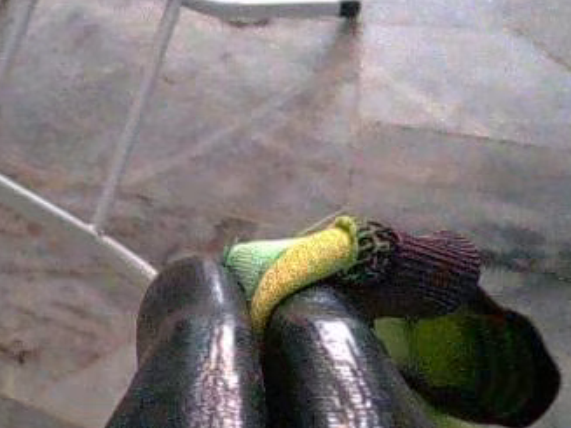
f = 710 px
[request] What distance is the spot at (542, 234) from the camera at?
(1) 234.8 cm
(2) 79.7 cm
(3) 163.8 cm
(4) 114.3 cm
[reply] (2)
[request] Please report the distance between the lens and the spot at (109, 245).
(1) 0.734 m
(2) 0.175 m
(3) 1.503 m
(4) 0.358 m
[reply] (1)
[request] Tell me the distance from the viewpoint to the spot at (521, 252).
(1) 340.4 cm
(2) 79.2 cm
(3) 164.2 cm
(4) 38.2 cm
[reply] (2)
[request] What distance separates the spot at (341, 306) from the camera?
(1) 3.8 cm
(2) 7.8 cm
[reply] (2)
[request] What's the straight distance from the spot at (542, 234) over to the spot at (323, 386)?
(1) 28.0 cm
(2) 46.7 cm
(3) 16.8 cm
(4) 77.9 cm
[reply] (4)
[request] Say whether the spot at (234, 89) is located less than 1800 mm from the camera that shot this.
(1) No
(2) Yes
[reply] (2)
